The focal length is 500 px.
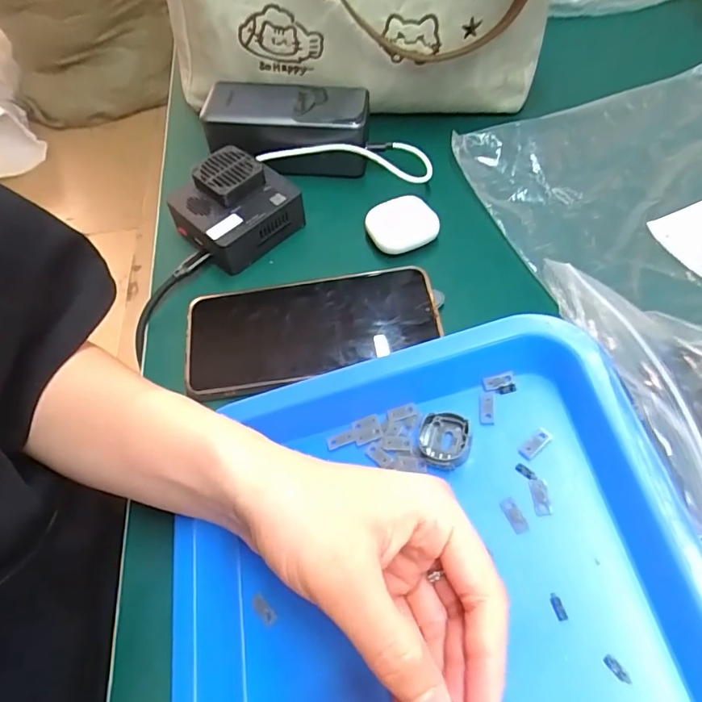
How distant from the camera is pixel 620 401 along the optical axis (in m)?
0.220

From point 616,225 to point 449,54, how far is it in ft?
0.623

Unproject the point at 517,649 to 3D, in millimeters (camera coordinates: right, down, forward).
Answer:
(70, 125, 211)

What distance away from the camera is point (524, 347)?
0.833ft

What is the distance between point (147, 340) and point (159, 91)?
1662mm

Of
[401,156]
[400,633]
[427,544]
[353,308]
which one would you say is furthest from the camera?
[401,156]

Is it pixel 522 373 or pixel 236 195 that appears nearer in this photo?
pixel 522 373

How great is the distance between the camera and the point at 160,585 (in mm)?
254

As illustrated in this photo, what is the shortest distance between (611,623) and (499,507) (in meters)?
0.061

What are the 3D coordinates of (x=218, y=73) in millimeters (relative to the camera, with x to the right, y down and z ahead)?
(-113, -237, 428)

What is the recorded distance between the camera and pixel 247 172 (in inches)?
14.40

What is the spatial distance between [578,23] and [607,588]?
0.617 m

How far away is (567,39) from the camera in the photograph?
1.938 feet

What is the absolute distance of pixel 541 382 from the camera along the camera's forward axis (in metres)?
0.260

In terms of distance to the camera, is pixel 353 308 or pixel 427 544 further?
pixel 353 308

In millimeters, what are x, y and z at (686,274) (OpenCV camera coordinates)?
(244, -55, 365)

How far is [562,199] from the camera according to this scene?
1.321 feet

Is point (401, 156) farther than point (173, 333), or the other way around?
point (401, 156)

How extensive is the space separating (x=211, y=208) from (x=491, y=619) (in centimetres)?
31.3

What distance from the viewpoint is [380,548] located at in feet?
0.604

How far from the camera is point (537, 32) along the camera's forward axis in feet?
1.401

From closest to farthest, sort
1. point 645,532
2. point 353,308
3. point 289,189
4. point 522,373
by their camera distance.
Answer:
point 645,532
point 522,373
point 353,308
point 289,189

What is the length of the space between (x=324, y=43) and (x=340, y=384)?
0.296 meters
